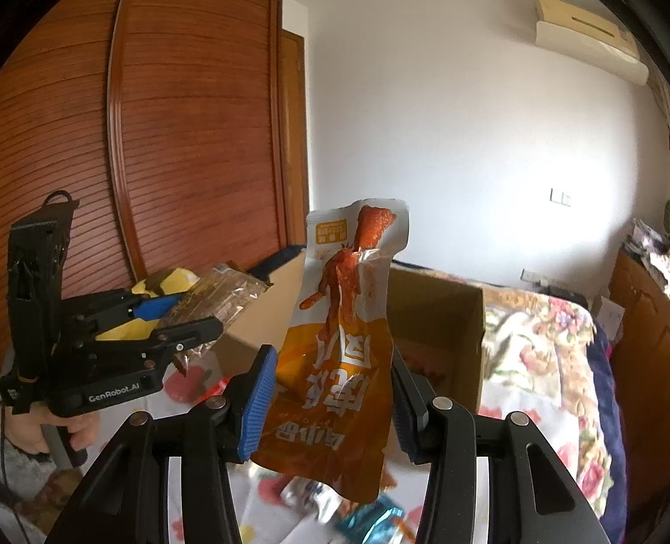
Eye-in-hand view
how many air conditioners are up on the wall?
just one
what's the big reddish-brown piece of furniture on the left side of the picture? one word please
wardrobe
How much distance separates the camera from the wardrobe seen at (194, 135)?
about 726 mm
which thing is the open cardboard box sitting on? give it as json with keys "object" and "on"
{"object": "cardboard box", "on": "bed"}
How far back is pixel (335, 184) relative to pixel (178, 470), as seen by the camera?
about 1890 mm
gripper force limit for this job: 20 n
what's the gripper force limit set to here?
the gripper force limit is 20 n.
How much distance separates the camera from pixel (270, 168)?
about 1073 mm
